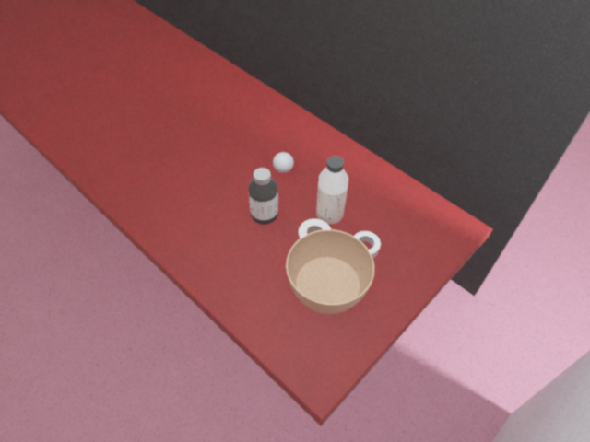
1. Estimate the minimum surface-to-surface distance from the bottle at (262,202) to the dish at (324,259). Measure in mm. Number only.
99
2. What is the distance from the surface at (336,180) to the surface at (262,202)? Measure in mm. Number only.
144
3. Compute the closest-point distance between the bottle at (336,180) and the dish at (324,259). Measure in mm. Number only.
62
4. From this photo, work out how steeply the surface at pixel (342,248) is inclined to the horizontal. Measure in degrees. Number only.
74
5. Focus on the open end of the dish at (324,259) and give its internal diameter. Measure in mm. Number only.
145
